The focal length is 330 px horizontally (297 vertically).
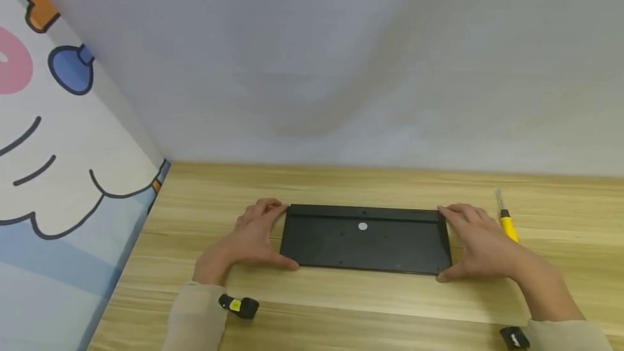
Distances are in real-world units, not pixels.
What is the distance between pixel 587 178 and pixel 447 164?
0.742 feet

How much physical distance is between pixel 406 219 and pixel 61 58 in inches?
23.24

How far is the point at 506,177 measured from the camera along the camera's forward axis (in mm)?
592

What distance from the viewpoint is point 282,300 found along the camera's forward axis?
19.83 inches

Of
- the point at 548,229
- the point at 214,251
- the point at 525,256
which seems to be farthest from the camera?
the point at 548,229

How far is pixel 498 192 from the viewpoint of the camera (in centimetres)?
58.9

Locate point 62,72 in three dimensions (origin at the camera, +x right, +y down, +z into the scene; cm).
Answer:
(-35.5, -16.2, 46.5)

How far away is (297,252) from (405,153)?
11.02 inches

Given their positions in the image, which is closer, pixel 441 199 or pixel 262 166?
pixel 441 199

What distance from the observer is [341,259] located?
542mm

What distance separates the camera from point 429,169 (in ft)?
2.04

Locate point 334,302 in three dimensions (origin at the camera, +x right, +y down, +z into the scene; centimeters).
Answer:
(3.5, 21.7, 50.0)

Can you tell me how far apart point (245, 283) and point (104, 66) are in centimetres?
45.2

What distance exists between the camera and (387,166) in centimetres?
63.2

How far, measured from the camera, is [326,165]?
0.65 metres

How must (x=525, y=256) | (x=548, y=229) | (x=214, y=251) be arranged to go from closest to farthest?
(x=525, y=256) < (x=214, y=251) < (x=548, y=229)

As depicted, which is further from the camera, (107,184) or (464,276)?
(107,184)

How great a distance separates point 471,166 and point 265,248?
1.325ft

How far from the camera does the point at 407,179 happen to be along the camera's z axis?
0.62 m

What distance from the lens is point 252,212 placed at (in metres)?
0.56

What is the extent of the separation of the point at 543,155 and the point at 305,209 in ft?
1.40

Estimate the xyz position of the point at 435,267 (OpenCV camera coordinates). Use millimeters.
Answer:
(198, 164, 520)
